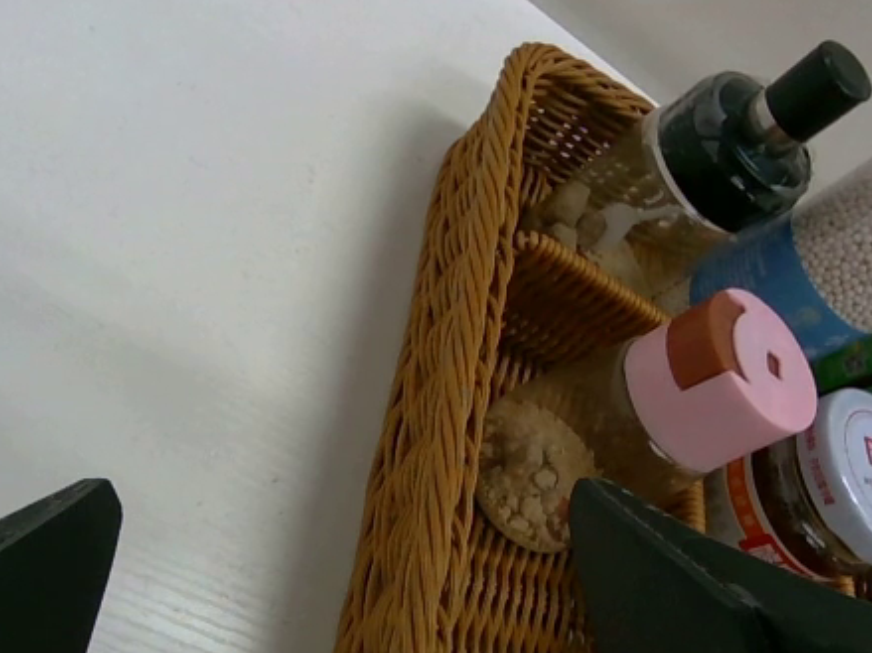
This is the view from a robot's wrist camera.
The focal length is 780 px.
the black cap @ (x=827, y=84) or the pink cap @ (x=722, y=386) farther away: the black cap
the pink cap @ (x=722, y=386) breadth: 6 centimeters
